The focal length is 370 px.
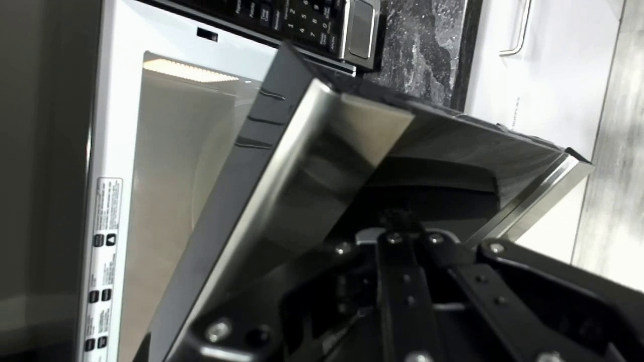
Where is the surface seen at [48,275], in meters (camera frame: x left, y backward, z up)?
(0.267, -0.358, -0.090)

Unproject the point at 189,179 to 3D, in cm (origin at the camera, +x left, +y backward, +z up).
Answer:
(14.7, -40.4, 0.3)

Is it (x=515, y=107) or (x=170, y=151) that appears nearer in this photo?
(x=170, y=151)

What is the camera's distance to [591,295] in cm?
9.7

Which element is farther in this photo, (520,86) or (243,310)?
(520,86)

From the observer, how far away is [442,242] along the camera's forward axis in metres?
0.125

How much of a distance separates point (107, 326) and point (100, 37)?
269 millimetres

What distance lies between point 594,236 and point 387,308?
1211 millimetres

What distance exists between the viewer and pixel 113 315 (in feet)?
1.189

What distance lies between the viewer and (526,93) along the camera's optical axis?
62.4 cm

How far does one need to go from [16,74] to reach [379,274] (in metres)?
0.377

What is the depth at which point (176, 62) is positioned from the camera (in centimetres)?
36.1

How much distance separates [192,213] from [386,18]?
1.229ft

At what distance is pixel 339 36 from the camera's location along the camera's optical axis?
465 millimetres

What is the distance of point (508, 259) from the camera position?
0.114 metres

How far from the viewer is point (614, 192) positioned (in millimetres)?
1008

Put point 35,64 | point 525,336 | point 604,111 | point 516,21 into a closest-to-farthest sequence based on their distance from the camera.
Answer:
point 525,336
point 35,64
point 516,21
point 604,111
